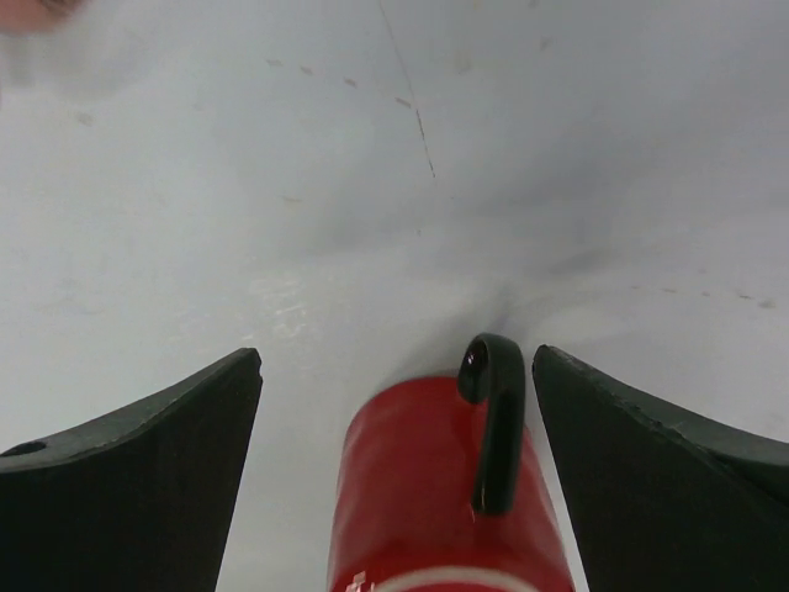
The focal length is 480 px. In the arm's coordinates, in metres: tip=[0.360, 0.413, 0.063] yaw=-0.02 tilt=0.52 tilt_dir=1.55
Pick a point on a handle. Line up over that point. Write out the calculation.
Handle: at (491, 375)
Where the gripper would land: (397, 298)
Error right in the image ≈ 0.032 m
Error up in the image ≈ -0.013 m
Image right, in the arm's axes = (cos(yaw), sin(yaw)) = (cos(-0.02), sin(-0.02)) = (1.000, -0.020)
Image up, in the arm's axes = (-sin(yaw), cos(yaw)) = (0.020, 1.000)
Move = error right × image right + error up × image up = 0.032 × (1.000, -0.020) + (-0.013) × (0.020, 1.000) = (0.032, -0.014) m
Goal = tip + move = (0.360, 0.413) + (0.032, -0.014) = (0.392, 0.399) m
Length of the move = √(0.032² + (-0.014)²) = 0.035 m
Lined up already (within 0.02 m)? 0.035 ≥ 0.02, so no
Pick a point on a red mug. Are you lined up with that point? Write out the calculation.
Red mug: at (445, 511)
Where the gripper would land: (397, 298)
Error right in the image ≈ 0.015 m
Error up in the image ≈ -0.040 m
Image right, in the arm's axes = (cos(yaw), sin(yaw)) = (cos(-0.02), sin(-0.02)) = (1.000, -0.020)
Image up, in the arm's axes = (-sin(yaw), cos(yaw)) = (0.020, 1.000)
Move = error right × image right + error up × image up = 0.015 × (1.000, -0.020) + (-0.040) × (0.020, 1.000) = (0.014, -0.040) m
Goal = tip + move = (0.360, 0.413) + (0.014, -0.040) = (0.374, 0.373) m
Length of the move = √(0.014² + (-0.040)²) = 0.042 m
Lined up (within 0.02 m)? 0.042 ≥ 0.02, so no
